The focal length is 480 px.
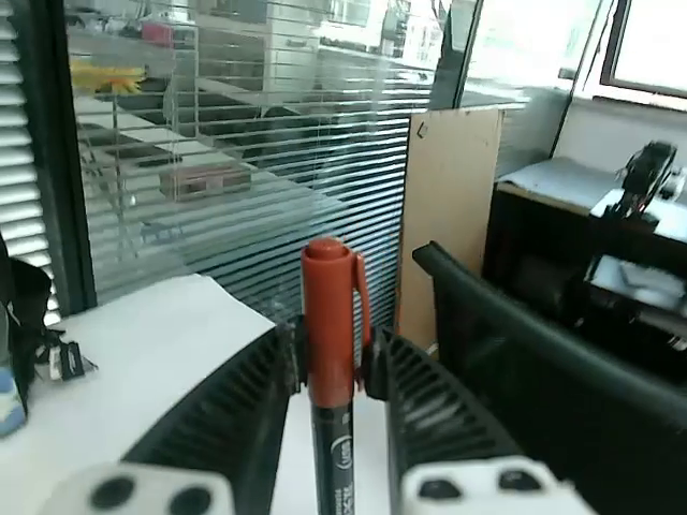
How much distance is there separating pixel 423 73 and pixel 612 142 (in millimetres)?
1315

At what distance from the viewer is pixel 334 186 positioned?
112.5 centimetres

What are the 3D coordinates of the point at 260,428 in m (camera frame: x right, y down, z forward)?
(-0.018, 0.033, 0.092)

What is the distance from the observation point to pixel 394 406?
9.9cm

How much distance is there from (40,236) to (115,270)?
0.148 meters

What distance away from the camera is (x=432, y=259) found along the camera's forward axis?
23.55 inches

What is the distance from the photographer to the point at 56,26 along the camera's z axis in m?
0.570

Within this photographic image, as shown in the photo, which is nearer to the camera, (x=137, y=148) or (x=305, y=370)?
(x=305, y=370)

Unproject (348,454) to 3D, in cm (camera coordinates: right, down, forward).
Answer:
(-0.2, 5.9, 14.6)

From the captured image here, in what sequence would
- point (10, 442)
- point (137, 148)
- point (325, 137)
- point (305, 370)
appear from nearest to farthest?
point (305, 370) < point (10, 442) < point (137, 148) < point (325, 137)

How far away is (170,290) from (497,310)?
0.544 meters

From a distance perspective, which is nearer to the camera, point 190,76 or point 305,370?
point 305,370

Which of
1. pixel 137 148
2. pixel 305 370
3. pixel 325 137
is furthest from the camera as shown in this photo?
pixel 325 137

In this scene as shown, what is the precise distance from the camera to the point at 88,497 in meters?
0.072

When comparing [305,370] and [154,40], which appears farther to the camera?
[154,40]

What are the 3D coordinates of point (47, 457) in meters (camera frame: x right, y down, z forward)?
(-0.316, 0.206, 0.499)

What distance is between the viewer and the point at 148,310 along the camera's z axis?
2.468 feet

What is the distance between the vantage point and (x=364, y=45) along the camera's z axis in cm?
102.3

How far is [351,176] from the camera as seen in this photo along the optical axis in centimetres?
115.9

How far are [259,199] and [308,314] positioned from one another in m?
0.867

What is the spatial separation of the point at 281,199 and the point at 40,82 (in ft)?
1.634

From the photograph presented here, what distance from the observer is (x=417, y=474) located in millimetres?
80

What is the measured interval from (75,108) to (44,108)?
0.210ft
